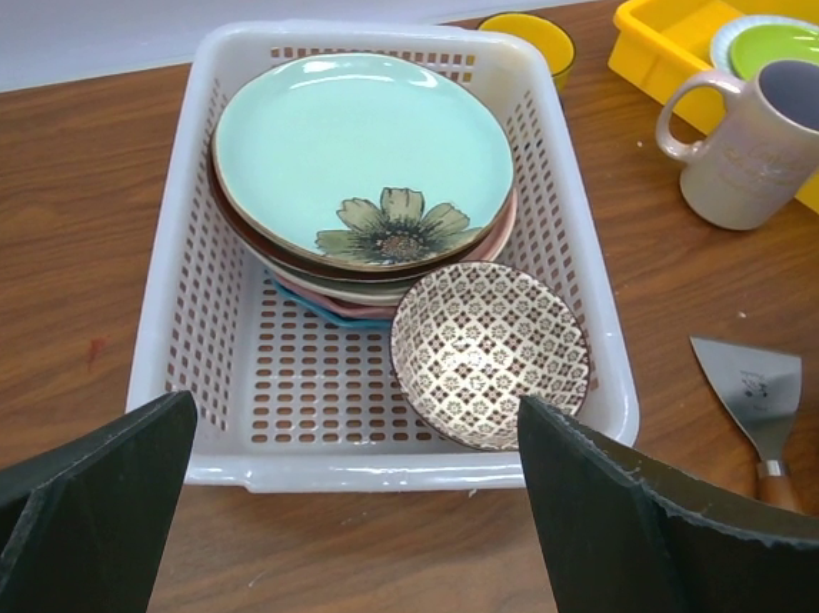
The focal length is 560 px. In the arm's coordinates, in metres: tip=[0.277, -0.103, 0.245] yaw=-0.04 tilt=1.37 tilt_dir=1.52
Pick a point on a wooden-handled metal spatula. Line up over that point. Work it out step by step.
Wooden-handled metal spatula: at (755, 382)
Spot straight below the gripper: (350, 543)
Error right in the image ≈ 0.306 m
Error up in the image ≈ 0.115 m
Image right, in the arm's axes = (cos(yaw), sin(yaw)) = (cos(-0.04), sin(-0.04)) = (0.999, -0.040)
Image up, in the arm's axes = (-sin(yaw), cos(yaw)) = (0.040, 0.999)
Move = error right · image right + error up · image up = 0.306 · (0.999, -0.040) + 0.115 · (0.040, 0.999) = (0.310, 0.103) m
New position = tip + move = (0.277, -0.103) + (0.310, 0.103) = (0.587, 0.000) m
Distance to move = √(0.310² + 0.103²) = 0.327 m
Already lined up (within 0.02 m)? 0.327 ≥ 0.02, so no
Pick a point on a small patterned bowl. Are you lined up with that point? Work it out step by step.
Small patterned bowl: at (485, 339)
Spot straight below the gripper: (350, 543)
Error right in the image ≈ 0.086 m
Error up in the image ≈ 0.122 m
Image right, in the arm's axes = (cos(yaw), sin(yaw)) = (cos(-0.04), sin(-0.04)) = (0.999, -0.040)
Image up, in the arm's axes = (-sin(yaw), cos(yaw)) = (0.040, 0.999)
Move = error right · image right + error up · image up = 0.086 · (0.999, -0.040) + 0.122 · (0.040, 0.999) = (0.091, 0.118) m
New position = tip + move = (0.277, -0.103) + (0.091, 0.118) = (0.368, 0.015) m
Distance to move = √(0.091² + 0.118²) = 0.149 m
Lined up (within 0.02 m)? 0.149 ≥ 0.02, so no
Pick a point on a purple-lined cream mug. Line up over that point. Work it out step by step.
Purple-lined cream mug: at (749, 167)
Spot straight below the gripper: (350, 543)
Error right in the image ≈ 0.309 m
Error up in the image ≈ 0.269 m
Image right, in the arm's axes = (cos(yaw), sin(yaw)) = (cos(-0.04), sin(-0.04)) = (0.999, -0.040)
Image up, in the arm's axes = (-sin(yaw), cos(yaw)) = (0.040, 0.999)
Move = error right · image right + error up · image up = 0.309 · (0.999, -0.040) + 0.269 · (0.040, 0.999) = (0.319, 0.256) m
New position = tip + move = (0.277, -0.103) + (0.319, 0.256) = (0.596, 0.153) m
Distance to move = √(0.319² + 0.256²) = 0.409 m
Already lined up (within 0.02 m)? 0.409 ≥ 0.02, so no
